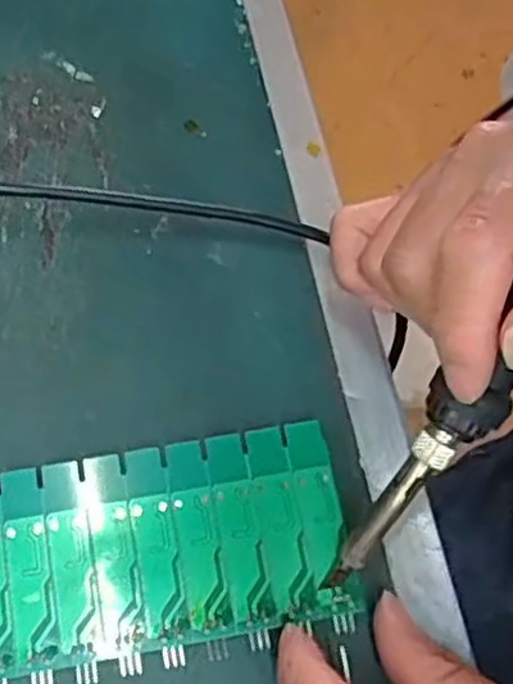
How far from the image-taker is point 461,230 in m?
0.22

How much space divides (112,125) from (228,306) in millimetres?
97

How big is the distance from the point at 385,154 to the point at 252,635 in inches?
48.02

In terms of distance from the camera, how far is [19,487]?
263mm

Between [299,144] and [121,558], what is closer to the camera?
[121,558]

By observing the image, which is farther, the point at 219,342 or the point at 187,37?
the point at 187,37

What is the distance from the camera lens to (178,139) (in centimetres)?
34.0

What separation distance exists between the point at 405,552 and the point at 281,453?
0.173ft

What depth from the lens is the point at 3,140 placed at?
1.082 feet

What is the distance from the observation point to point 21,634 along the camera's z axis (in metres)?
0.25

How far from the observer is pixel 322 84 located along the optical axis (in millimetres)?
1381

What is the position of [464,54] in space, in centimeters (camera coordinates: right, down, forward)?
(35.6, -49.7, 141.0)

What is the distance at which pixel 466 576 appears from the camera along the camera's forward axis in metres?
0.41

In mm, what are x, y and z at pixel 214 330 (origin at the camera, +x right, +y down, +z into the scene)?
(-17, -5, 311)

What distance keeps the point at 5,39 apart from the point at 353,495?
0.25 m

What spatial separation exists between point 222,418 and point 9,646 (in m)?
0.10

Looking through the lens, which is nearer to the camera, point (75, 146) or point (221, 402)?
point (221, 402)

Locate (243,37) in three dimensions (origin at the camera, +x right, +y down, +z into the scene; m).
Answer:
(-0.007, -0.139, 0.362)

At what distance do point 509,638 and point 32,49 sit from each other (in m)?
0.35

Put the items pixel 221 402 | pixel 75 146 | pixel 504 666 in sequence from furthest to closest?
pixel 504 666 → pixel 75 146 → pixel 221 402

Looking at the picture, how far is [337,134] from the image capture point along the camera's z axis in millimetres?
1387

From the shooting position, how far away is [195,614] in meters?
0.26

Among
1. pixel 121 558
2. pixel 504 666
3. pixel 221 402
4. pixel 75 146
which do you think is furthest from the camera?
pixel 504 666
